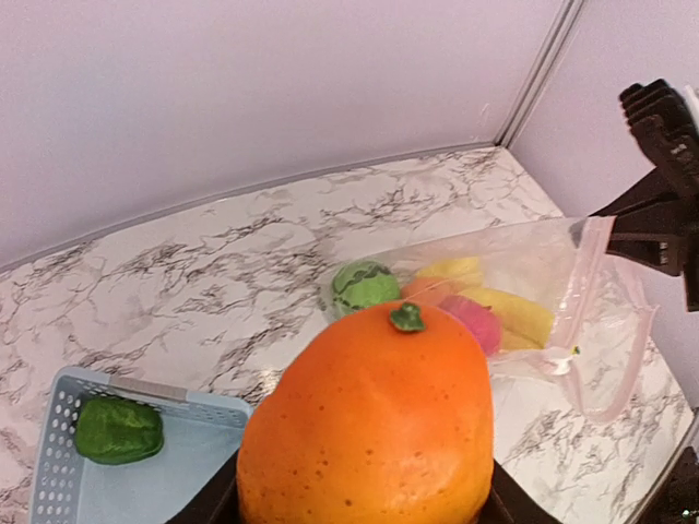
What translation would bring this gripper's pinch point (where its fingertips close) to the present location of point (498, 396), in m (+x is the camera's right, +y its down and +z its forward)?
(0.180, 0.110, 0.335)

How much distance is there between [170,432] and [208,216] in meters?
0.30

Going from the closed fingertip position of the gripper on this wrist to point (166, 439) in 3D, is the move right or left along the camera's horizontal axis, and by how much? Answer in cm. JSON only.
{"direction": "left", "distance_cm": 20.2}

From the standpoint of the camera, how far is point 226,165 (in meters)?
0.52

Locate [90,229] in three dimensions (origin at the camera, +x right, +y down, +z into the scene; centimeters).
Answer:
(-39.8, -5.9, 45.0)

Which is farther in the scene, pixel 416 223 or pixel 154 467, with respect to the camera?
pixel 416 223

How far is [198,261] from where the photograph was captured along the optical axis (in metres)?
0.46

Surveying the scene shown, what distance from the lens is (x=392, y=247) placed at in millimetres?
531

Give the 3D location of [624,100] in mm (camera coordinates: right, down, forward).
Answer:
(109, -69, 112)

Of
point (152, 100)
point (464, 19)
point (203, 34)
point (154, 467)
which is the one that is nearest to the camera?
point (154, 467)

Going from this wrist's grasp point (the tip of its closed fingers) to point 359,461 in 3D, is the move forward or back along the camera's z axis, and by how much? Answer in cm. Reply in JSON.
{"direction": "back", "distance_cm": 4.1}

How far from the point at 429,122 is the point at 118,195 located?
1.773 ft

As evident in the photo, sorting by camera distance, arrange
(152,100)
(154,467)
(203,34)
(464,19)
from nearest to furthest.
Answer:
(154,467)
(203,34)
(152,100)
(464,19)

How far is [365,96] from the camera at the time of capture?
528mm

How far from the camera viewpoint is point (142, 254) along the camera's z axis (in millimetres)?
449

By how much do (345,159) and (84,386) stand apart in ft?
1.70

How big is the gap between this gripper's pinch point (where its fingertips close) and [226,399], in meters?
0.24

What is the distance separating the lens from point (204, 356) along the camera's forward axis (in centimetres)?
39.3

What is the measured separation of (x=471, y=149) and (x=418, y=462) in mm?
759

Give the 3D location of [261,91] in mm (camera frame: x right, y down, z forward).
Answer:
(-126, -236, 440)

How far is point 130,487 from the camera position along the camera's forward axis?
0.950 feet

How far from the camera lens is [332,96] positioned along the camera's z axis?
1.647ft

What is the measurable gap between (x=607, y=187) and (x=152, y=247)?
0.79 m

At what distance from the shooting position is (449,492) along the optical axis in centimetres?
5.3

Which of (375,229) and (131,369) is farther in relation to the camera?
(375,229)

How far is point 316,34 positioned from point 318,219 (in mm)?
262

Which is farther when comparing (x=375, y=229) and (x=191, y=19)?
(x=375, y=229)
